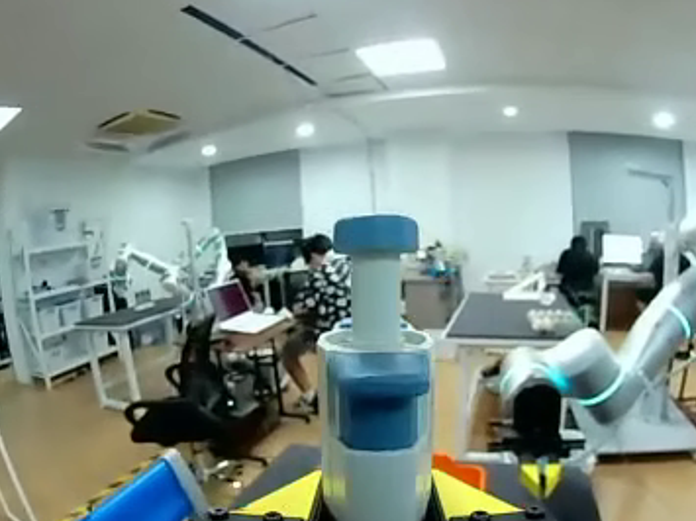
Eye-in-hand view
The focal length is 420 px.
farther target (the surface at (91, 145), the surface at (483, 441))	The surface at (91, 145)
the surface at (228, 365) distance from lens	3.02 metres
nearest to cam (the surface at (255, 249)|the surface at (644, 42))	The surface at (644, 42)
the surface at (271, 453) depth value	2.26 metres
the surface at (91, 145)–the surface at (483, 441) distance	4.79 metres
